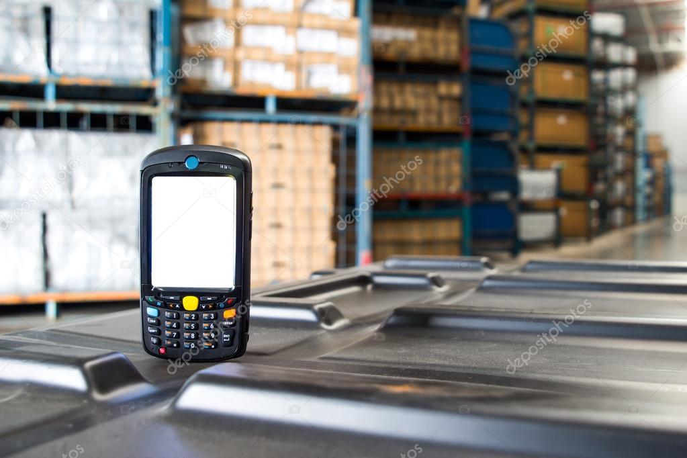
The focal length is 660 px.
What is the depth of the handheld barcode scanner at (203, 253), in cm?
81.9
